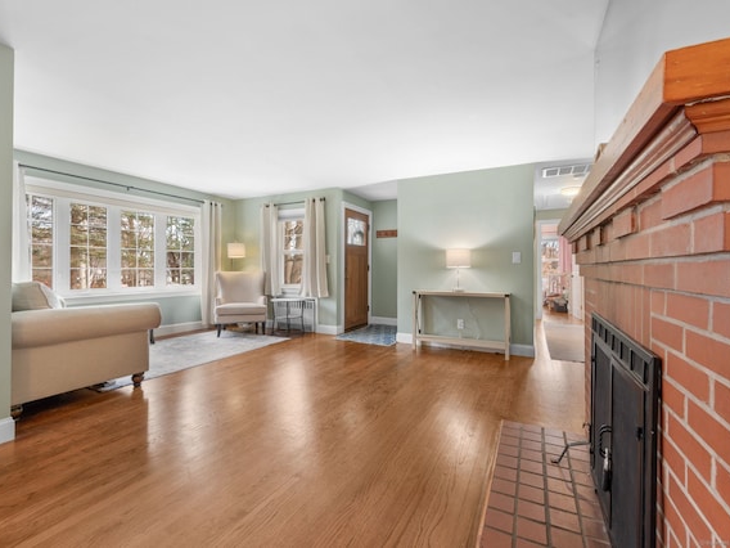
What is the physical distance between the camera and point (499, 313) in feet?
14.2

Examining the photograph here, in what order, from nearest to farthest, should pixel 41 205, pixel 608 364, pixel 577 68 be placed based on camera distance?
pixel 608 364 < pixel 577 68 < pixel 41 205

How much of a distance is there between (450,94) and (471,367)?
2.53 meters

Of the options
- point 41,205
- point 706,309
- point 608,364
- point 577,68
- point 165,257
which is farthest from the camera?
point 165,257

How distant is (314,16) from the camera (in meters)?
1.80

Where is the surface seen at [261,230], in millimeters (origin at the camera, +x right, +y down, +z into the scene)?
(-1772, -734, 6033)

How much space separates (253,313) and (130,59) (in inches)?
143

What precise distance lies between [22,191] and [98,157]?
2.66 feet

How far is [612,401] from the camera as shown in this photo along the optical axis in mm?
1192

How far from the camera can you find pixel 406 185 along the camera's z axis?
488cm

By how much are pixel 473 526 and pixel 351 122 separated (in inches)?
113

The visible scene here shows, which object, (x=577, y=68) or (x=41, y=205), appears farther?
(x=41, y=205)

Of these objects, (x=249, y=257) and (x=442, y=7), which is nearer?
(x=442, y=7)

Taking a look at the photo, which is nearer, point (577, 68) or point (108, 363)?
point (577, 68)

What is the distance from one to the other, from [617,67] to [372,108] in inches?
64.1

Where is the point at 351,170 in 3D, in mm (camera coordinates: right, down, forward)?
(-178, -1320, 4544)

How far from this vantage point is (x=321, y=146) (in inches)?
143

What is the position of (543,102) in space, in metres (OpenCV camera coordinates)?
(1.32, -1.28, 2.69)

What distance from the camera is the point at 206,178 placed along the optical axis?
4.92 meters

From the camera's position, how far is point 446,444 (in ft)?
6.60

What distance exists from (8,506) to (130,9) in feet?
7.59

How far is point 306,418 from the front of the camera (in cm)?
234

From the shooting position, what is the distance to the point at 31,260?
3.93m
